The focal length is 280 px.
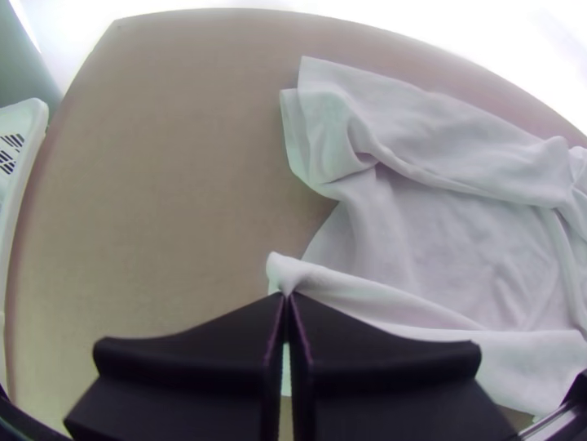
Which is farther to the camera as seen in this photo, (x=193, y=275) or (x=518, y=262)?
(x=518, y=262)

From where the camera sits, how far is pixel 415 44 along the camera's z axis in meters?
0.31

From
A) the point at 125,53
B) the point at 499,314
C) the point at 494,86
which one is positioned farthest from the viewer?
the point at 494,86

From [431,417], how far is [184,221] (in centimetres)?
20.3

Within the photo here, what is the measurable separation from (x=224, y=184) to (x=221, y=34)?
0.20 metres

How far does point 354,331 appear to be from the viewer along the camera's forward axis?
61 mm

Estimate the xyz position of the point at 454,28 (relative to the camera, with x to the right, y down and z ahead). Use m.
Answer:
(0.298, -0.353, 0.363)

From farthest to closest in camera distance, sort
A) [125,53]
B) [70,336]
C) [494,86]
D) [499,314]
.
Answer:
[494,86] → [125,53] → [499,314] → [70,336]

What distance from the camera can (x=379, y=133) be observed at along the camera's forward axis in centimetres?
22.5

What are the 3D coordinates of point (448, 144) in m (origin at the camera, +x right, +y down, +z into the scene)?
(0.156, -0.076, 0.244)

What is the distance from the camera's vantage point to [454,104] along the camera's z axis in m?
0.26

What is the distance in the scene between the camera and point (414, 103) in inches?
9.76

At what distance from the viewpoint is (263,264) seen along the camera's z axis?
20.1 cm

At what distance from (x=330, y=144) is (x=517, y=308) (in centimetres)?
25.4

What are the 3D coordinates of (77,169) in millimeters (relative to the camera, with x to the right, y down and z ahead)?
(-202, -49, 203)

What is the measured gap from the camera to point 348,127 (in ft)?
0.62

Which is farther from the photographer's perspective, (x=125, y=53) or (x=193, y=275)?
(x=125, y=53)

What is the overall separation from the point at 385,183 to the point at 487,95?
0.25 m

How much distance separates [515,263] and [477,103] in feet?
0.68

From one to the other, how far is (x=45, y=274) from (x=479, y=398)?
0.944 feet

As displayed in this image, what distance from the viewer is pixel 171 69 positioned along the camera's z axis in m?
0.25

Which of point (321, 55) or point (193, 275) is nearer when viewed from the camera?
point (193, 275)

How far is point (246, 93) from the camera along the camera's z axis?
244mm
